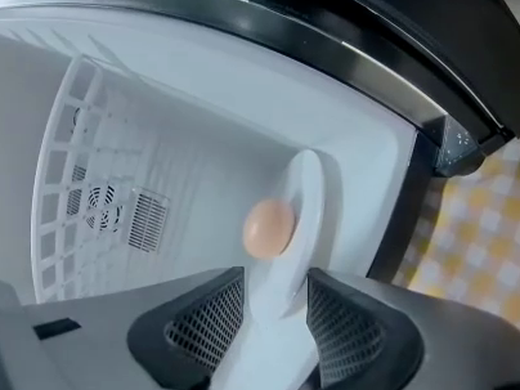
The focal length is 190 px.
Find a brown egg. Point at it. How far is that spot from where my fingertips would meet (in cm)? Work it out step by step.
Where the fingertips would meet: pixel (260, 267), depth ≈ 10.7 cm
Brown egg: pixel (270, 222), depth ≈ 14.6 cm
Forward = object depth - fingertip depth = 14.6 - 10.7 = 3.9 cm
Right of the fingertips ≈ 0.5 cm
Down from the fingertips ≈ -1.8 cm
Straight-line distance = √(forward² + right² + down²) = √(3.9² + 0.5² + (-1.8)²) = 4.3 cm
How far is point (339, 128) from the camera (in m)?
0.104
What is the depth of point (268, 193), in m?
0.276
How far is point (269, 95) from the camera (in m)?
0.097
